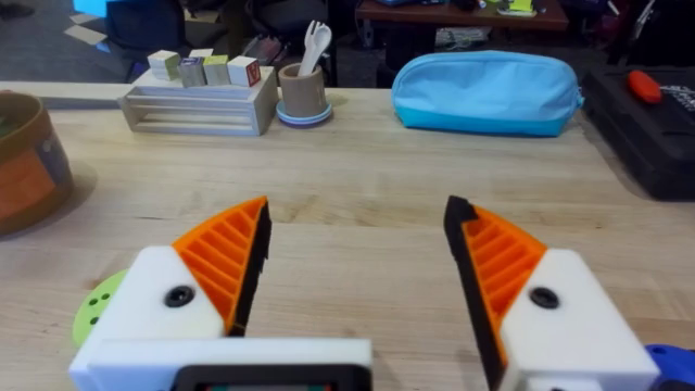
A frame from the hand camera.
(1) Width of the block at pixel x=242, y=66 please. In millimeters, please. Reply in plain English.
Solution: Edge to edge, the block at pixel x=242, y=66 spans 39 mm.
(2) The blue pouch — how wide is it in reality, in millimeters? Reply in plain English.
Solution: The true width of the blue pouch is 101 mm.
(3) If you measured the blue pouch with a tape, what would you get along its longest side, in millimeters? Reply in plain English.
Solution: End to end, the blue pouch spans about 239 mm.
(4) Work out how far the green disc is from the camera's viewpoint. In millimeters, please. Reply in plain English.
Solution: The distance from the camera to the green disc is 312 mm.
